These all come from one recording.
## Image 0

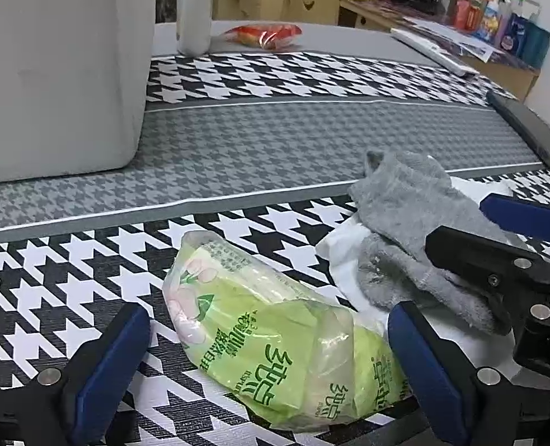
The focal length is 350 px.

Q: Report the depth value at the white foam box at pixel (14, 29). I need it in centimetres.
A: Around 10.4cm.
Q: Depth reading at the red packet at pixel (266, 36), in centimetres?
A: The red packet at pixel (266, 36) sits about 34.8cm away.
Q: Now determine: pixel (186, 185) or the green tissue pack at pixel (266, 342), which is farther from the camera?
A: That would be pixel (186, 185).
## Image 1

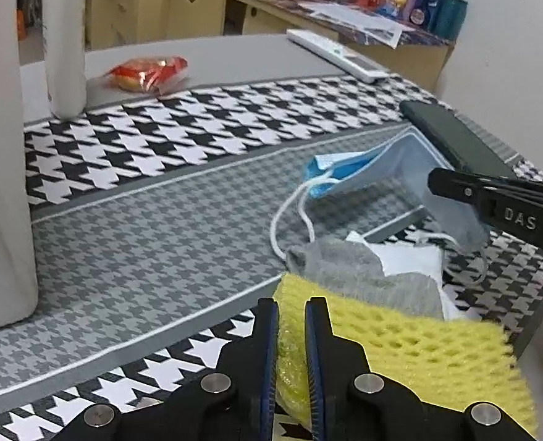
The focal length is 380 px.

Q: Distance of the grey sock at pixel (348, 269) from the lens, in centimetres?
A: Roughly 20.0cm from the viewpoint.
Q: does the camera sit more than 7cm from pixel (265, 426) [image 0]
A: Yes.
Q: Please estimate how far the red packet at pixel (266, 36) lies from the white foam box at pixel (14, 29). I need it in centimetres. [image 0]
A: My estimate is 29.4cm.
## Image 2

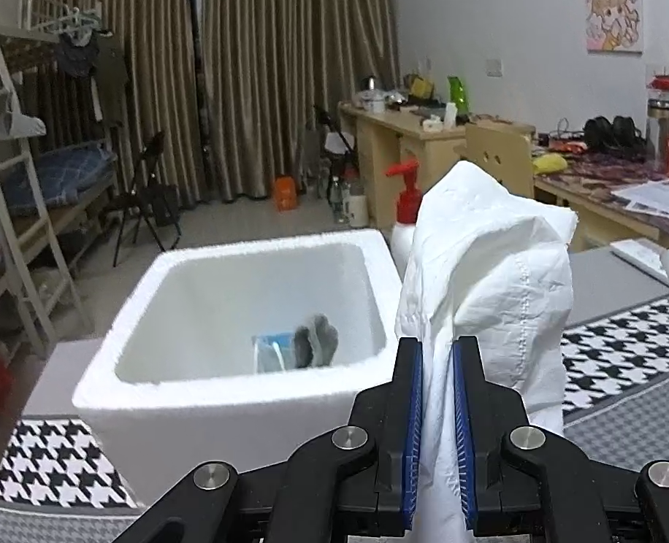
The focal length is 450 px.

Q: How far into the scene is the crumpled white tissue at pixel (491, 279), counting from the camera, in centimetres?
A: Roughly 13.7cm.
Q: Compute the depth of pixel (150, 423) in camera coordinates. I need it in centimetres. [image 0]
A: The depth is 9.4cm.
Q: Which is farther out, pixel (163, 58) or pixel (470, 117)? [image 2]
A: It would be pixel (163, 58).
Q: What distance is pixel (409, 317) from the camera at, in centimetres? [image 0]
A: The depth is 10.2cm.
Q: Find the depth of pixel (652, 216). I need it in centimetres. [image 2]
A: Its depth is about 71.5cm.
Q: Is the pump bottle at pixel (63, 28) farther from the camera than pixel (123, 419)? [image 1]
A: Yes.
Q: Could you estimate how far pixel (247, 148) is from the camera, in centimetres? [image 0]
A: Maybe 21.0cm.
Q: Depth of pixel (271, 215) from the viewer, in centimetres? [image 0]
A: 17.0cm or so.
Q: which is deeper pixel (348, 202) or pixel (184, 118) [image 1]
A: pixel (184, 118)
